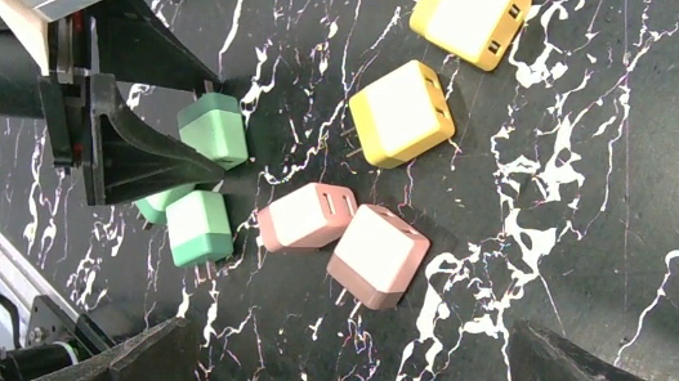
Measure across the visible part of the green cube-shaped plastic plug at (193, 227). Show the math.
Actual span: about 4.4 cm
Edge pixels: (169, 233), (228, 221)
Apparent span = sqrt((228 - 169)^2 + (233 - 221)^2) = 60 px
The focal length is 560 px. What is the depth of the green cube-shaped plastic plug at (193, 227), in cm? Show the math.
Distance from the camera = focal length * actual span / apparent span = 560 * 4.4 / 60 = 41.1 cm
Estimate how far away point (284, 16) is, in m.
0.365
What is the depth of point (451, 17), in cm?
26.6
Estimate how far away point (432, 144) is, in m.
0.294
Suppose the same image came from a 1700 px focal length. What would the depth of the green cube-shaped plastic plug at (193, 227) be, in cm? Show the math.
Distance from the camera = focal length * actual span / apparent span = 1700 * 4.4 / 60 = 124.7 cm
